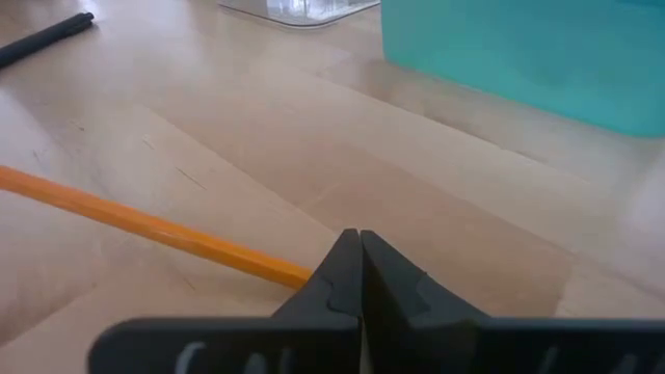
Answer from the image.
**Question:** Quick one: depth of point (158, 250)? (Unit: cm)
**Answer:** 12.1 cm

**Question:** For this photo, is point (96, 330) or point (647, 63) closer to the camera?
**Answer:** Point (96, 330)

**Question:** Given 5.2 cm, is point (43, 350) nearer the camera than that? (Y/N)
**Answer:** N

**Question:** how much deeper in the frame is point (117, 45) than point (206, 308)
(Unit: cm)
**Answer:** 18.5 cm

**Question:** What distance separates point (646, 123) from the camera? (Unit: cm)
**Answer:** 16.7 cm

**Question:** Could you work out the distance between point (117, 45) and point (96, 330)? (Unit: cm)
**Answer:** 27.8 cm

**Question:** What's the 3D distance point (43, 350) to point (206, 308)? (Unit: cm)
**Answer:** 4.5 cm

